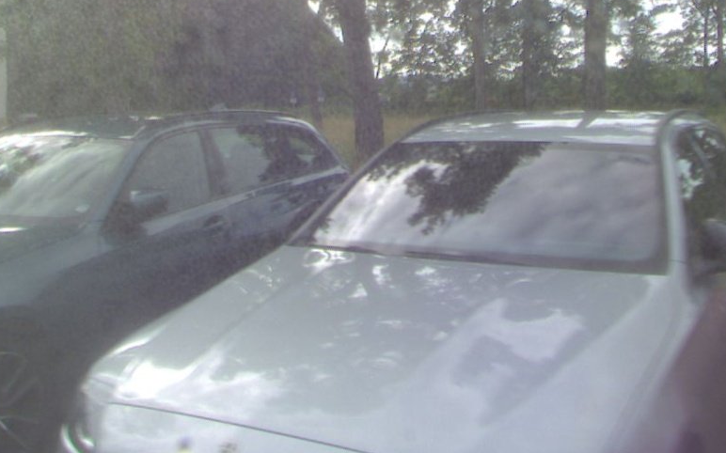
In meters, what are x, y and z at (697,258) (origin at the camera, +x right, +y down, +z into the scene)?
(1.14, 0.10, 3.27)

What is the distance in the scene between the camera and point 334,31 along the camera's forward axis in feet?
38.1

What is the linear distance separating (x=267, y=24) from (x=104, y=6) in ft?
51.7

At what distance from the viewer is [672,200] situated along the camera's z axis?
3.40m

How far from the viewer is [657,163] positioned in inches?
144

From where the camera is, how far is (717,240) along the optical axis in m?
3.22

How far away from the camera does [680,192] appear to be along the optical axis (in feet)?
11.2

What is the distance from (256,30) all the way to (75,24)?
1764 cm

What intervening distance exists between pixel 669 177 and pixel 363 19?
28.4 ft

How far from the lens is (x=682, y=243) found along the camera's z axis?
3.24m

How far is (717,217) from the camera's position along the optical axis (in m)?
3.84

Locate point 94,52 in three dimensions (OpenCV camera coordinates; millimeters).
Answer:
(-8024, -4958, 26738)

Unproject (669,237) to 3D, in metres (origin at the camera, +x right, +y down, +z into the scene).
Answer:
(1.05, 0.03, 3.28)

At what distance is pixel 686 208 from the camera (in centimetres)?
336

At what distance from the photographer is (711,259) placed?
3264 mm

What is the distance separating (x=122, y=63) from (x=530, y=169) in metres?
21.9
